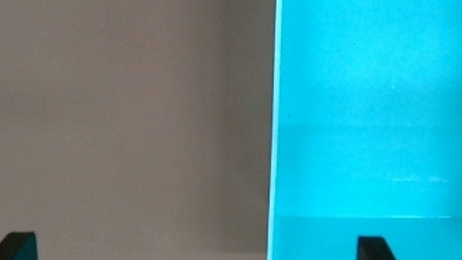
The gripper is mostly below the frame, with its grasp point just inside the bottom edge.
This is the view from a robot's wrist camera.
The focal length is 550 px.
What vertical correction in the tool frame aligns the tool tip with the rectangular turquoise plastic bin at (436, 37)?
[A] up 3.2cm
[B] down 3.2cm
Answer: A
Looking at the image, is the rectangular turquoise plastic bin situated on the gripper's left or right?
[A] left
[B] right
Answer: B
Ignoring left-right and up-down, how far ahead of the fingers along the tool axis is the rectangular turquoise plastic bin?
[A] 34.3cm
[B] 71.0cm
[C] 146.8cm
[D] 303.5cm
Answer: A
